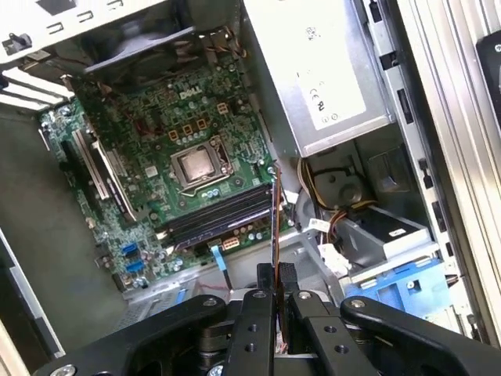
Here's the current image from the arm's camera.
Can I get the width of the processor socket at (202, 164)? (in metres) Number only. 0.07
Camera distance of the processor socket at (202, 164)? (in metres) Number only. 0.38
